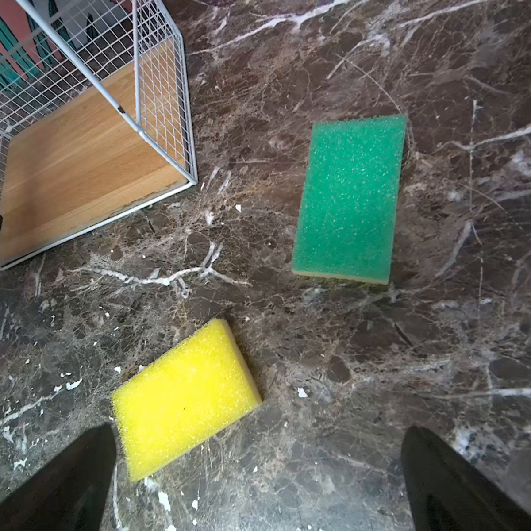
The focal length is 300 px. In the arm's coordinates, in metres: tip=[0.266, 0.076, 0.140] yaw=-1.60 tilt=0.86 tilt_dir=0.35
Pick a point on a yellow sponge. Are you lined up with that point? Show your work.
Yellow sponge: at (193, 393)
Going straight down, the gripper lands at: (325, 409)
Gap right in the picture ≈ -0.092 m
Gap up in the picture ≈ 0.010 m
Picture right, in the arm's axes = (cos(yaw), sin(yaw)) = (cos(-1.60), sin(-1.60)) = (-0.029, -1.000)
Picture up, in the arm's axes = (-sin(yaw), cos(yaw)) = (1.000, -0.029)
Move = gap right * picture right + gap up * picture up = -0.092 * (-0.029, -1.000) + 0.010 * (1.000, -0.029) = (0.013, 0.092) m
Target = tip + move = (0.266, 0.076) + (0.013, 0.092) = (0.279, 0.168) m
Distance to move = sqrt(0.013^2 + 0.092^2) = 0.093 m
Lined up (within 0.02 m)? 0.093 >= 0.02, so no
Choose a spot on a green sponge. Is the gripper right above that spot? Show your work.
Green sponge: at (346, 222)
Going straight down, the gripper lands at: (325, 409)
Gap right in the picture ≈ 0.029 m
Gap up in the picture ≈ 0.119 m
Picture right, in the arm's axes = (cos(yaw), sin(yaw)) = (cos(-1.60), sin(-1.60)) = (-0.029, -1.000)
Picture up, in the arm's axes = (-sin(yaw), cos(yaw)) = (1.000, -0.029)
Move = gap right * picture right + gap up * picture up = 0.029 * (-0.029, -1.000) + 0.119 * (1.000, -0.029) = (0.118, -0.032) m
Target = tip + move = (0.266, 0.076) + (0.118, -0.032) = (0.384, 0.044) m
Distance to move = sqrt(0.118^2 + (-0.032)^2) = 0.122 m
Lined up (within 0.02 m)? 0.122 >= 0.02, so no
